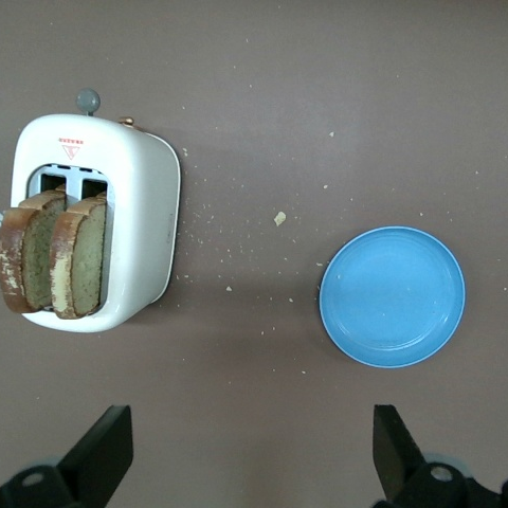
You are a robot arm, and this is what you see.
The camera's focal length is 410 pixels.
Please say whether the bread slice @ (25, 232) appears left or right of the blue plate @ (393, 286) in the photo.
Left
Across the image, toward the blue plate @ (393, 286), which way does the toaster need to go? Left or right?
Right
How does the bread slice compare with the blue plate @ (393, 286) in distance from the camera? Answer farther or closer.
Closer
